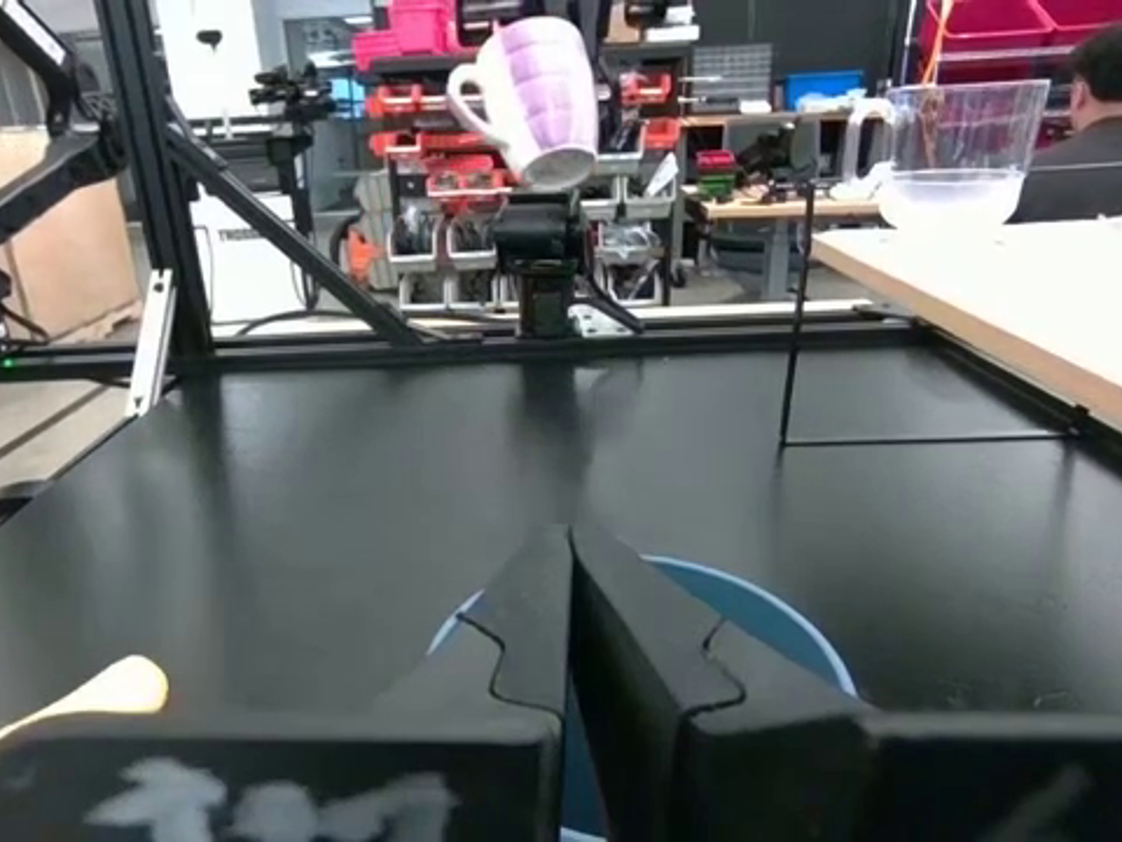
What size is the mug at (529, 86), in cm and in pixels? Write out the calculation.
Actual size: about 12.2 cm
Opposite edges: (486, 43), (595, 152)
Apparent size = sqrt((595 - 486)^2 + (152 - 43)^2) = 154 px
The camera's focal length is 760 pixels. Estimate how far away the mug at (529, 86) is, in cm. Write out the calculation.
Depth = focal length * actual size / apparent size = 760 * 12.2 / 154 = 60.2 cm
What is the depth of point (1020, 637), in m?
0.34
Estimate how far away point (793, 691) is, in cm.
6.0
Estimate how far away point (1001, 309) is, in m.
0.30
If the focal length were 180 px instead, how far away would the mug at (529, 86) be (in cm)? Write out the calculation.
Depth = focal length * actual size / apparent size = 180 * 12.2 / 154 = 14.3 cm
